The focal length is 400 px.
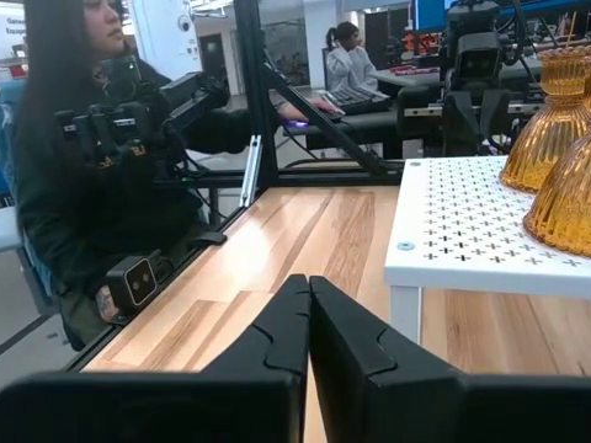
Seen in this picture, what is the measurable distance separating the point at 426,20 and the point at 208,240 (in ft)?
3.745

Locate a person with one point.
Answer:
(86, 161)

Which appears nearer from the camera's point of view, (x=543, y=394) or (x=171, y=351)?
(x=543, y=394)

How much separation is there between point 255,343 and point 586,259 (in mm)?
201

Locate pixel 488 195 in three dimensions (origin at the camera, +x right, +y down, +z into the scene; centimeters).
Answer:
(13.8, -1.9, 29.6)

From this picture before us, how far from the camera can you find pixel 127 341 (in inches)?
15.51

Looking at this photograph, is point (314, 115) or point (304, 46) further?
point (304, 46)

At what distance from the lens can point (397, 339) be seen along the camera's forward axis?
7.0 cm

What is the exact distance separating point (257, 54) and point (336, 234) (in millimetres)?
372

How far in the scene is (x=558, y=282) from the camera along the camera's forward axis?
19.4 cm

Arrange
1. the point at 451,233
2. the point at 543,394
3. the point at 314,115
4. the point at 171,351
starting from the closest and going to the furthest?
the point at 543,394 < the point at 451,233 < the point at 171,351 < the point at 314,115

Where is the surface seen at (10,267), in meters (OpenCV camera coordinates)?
(-1.529, 0.247, 2.047)

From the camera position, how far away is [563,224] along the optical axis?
0.211 metres

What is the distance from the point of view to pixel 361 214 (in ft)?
2.121

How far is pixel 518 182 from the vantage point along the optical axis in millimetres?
297

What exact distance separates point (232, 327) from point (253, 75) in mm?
507

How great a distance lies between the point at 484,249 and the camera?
0.728 feet

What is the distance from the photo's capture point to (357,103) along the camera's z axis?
111.3 cm
